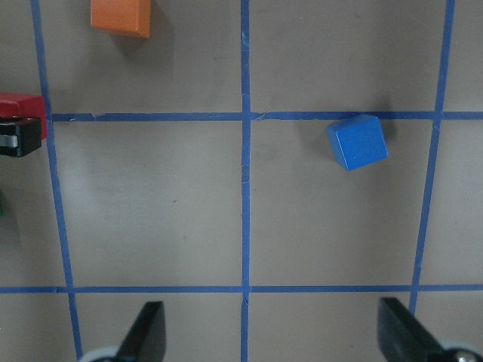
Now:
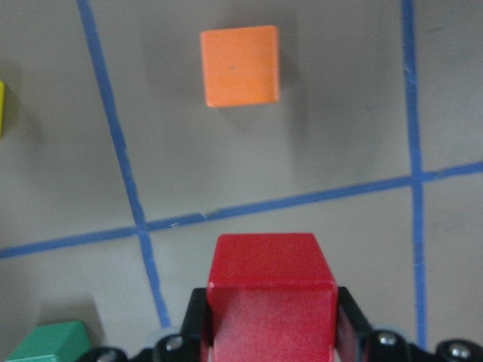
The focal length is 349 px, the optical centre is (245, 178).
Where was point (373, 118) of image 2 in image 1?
[218, 65]
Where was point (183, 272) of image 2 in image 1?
[73, 157]
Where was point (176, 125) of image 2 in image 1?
[81, 46]
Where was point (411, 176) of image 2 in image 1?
[242, 113]
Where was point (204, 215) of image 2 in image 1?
[93, 116]
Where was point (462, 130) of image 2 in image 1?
[279, 86]
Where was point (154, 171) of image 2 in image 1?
[61, 76]
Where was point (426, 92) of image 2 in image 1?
[255, 53]
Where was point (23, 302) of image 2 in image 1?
out of view
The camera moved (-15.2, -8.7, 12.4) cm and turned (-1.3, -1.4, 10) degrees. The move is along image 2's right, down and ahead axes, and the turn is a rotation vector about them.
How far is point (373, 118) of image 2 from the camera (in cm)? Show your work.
Same point in image 1: (218, 65)
Lens distortion: small
With the camera's turn undone = (218, 65) rotated by (1.3, 1.4, -10) degrees = (206, 62)
Shift in x = 206 - 373 = -167 px
Pixels from centre = 206 - 245 = -39 px
Depth = (focal length * move right - pixels from centre * move ahead) / shift = (349 * (-15.2) - (-39) * 12.4) / (-167) = (-5304.8 - (-483.6)) / (-167) = -4821.2 / (-167) = 28.9 cm
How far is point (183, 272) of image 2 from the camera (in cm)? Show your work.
Same point in image 1: (73, 157)
Lens distortion: small
With the camera's turn undone = (73, 157) rotated by (1.3, 1.4, -10) degrees = (82, 179)
Shift in x = 82 - 183 = -101 px
Pixels from centre = 82 - 245 = -163 px
Depth = (focal length * move right - pixels from centre * move ahead) / shift = (349 * (-15.2) - (-163) * 12.4) / (-101) = (-5304.8 - (-2021.2)) / (-101) = -3283.6 / (-101) = 32.5 cm
